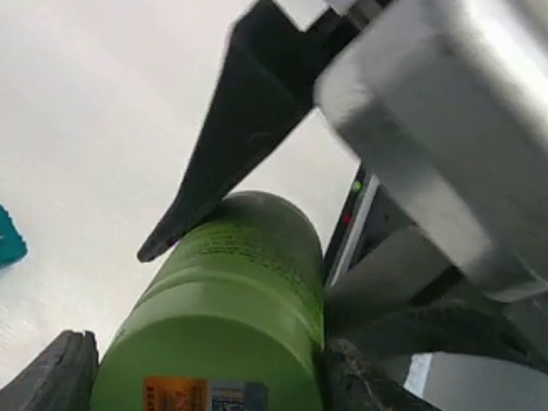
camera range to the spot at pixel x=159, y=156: 53.2 centimeters
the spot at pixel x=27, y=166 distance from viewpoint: 45.8 centimeters
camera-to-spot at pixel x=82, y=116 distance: 50.4 centimeters
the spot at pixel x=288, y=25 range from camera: 13.1 centimeters
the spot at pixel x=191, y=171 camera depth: 18.2 centimeters
